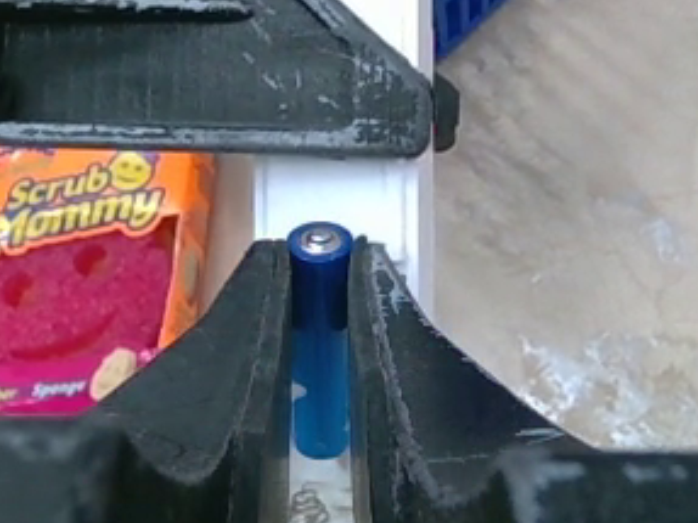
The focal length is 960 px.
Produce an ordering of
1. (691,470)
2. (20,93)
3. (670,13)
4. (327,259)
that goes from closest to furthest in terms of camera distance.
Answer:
(691,470)
(327,259)
(20,93)
(670,13)

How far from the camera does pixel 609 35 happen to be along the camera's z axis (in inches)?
18.28

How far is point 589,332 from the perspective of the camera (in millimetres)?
409

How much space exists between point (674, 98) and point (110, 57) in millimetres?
347

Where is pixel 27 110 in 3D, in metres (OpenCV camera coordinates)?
(-0.055, -0.026, 0.161)

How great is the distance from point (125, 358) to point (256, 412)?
0.324 metres

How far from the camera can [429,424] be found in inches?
3.21

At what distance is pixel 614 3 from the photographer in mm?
471

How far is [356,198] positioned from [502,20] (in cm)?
34.4

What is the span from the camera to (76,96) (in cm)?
16.0

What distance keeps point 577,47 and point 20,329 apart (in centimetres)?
29.2

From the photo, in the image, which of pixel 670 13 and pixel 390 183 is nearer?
pixel 390 183

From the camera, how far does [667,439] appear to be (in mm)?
387

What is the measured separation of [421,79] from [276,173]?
3.1cm

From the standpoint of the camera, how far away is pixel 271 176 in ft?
0.541

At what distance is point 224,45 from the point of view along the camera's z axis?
0.155m

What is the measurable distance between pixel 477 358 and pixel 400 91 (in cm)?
27.5

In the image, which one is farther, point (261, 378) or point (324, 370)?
point (324, 370)

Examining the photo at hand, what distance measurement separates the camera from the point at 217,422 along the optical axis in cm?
8.2

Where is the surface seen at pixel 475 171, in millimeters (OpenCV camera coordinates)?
(59, -43, 449)

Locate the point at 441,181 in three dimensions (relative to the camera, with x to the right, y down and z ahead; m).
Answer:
(0.043, -0.038, 0.450)

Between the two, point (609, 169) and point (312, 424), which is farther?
point (609, 169)

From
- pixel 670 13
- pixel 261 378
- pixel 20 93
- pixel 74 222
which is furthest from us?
pixel 670 13
